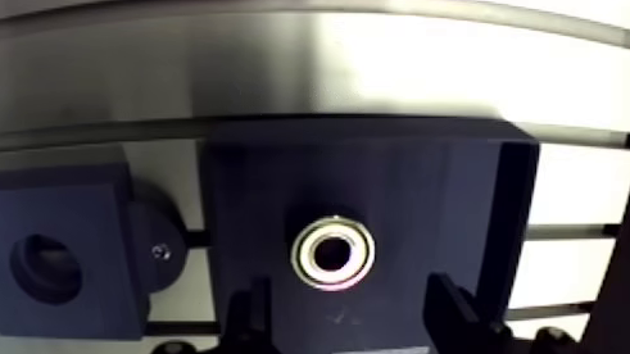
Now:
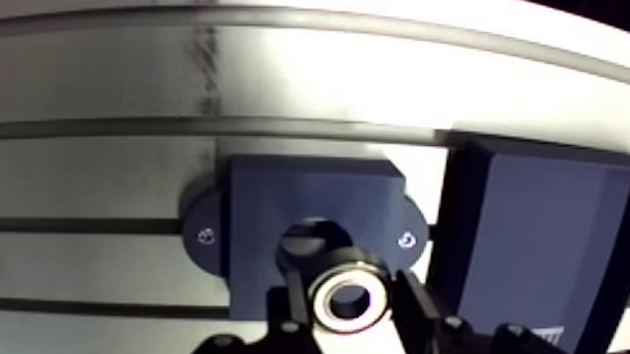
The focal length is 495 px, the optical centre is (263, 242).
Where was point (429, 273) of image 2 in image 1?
[212, 286]
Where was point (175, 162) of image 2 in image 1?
out of view
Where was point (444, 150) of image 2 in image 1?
[191, 142]
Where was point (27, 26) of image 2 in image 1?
out of view
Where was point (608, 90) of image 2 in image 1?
[439, 34]
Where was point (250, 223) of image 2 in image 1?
out of view
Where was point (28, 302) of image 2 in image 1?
out of view
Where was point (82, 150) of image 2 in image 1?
out of view
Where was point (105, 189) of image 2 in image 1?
out of view
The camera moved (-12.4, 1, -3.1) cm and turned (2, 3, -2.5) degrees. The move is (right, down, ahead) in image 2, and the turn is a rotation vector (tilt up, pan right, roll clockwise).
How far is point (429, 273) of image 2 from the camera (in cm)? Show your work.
Match in image 1: (212, 286)
Lens distortion: too large to triangulate
Depth by eye ≈ 25.3 cm
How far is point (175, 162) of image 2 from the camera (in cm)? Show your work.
Match in image 1: out of view, so can't triangulate
Depth by eye ≈ 22.1 cm
